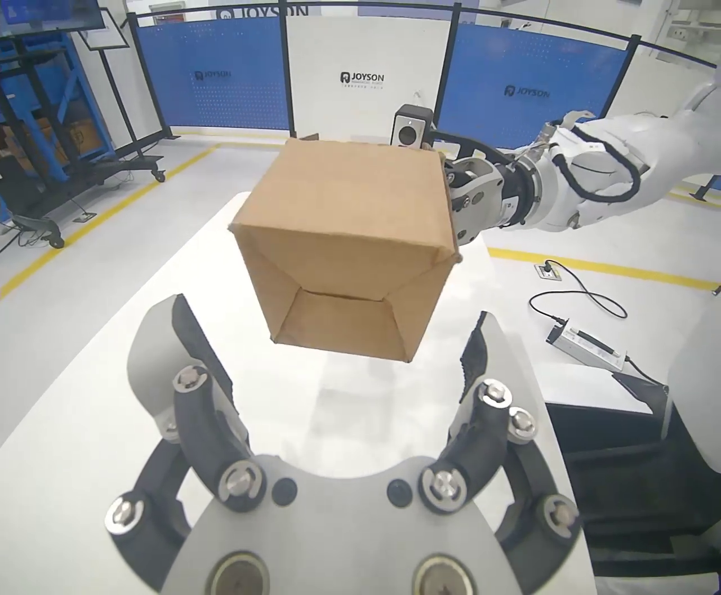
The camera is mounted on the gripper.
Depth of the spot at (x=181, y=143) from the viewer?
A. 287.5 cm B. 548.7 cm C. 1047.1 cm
A.
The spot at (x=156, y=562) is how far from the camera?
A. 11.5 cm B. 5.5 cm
B.
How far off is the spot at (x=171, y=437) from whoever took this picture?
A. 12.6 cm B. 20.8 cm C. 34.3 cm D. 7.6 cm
D.
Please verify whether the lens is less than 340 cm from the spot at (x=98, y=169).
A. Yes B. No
A.
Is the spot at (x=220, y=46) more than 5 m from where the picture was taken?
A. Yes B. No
B.
